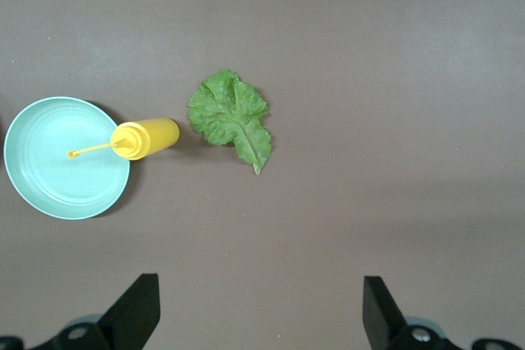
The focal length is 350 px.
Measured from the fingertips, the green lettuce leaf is sixteen inches away.
